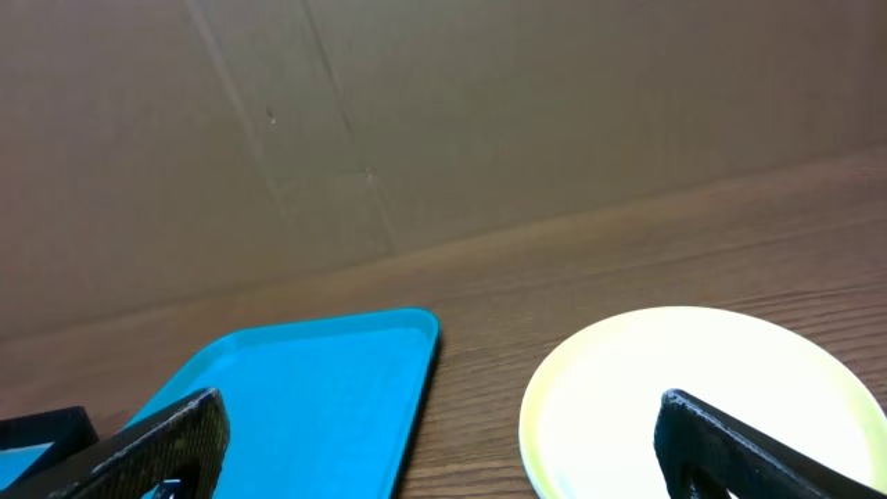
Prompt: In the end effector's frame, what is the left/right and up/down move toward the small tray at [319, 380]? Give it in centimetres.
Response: 11.5 centimetres to the left / 21.9 centimetres down

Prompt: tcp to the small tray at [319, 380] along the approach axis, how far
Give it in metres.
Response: 0.262 metres

